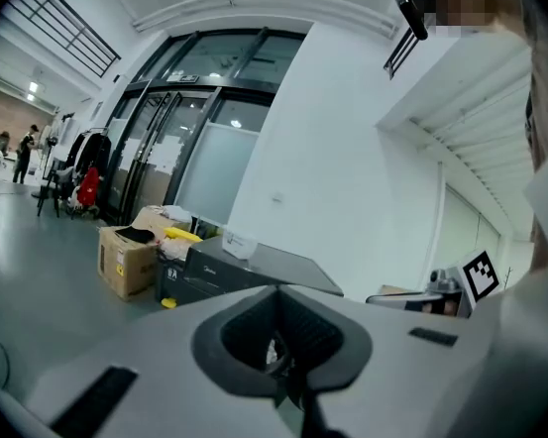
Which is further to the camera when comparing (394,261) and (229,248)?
(394,261)

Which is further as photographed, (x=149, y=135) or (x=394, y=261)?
(x=149, y=135)

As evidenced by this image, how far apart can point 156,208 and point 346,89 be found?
2522 millimetres

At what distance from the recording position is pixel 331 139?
1324mm

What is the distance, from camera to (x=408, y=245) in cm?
129.7

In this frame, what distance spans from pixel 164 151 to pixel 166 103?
0.921 meters

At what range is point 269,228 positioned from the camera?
4.447ft

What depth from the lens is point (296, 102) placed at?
134.3 centimetres

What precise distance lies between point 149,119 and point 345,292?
12.104ft

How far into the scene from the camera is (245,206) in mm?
1349

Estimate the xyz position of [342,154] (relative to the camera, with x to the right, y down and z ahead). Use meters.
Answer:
(0.672, -0.637, 1.319)

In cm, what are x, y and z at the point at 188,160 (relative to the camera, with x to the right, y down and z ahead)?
(-111.6, -76.6, 172.5)

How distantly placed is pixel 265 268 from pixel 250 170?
1.047 m

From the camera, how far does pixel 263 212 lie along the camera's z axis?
135.8 centimetres

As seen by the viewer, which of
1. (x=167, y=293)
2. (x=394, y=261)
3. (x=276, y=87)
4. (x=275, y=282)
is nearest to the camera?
(x=275, y=282)

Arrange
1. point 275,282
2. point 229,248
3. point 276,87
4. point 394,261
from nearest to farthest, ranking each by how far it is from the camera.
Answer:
point 275,282 → point 229,248 → point 394,261 → point 276,87

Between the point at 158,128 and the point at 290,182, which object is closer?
the point at 290,182

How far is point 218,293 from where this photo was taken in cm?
47.0

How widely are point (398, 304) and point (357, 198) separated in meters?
1.363

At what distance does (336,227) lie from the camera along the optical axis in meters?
1.324

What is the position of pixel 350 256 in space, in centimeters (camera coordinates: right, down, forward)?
(72.5, 35.8, 131.6)

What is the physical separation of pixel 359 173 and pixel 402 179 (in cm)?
56.6

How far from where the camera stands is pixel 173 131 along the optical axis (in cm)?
177.2
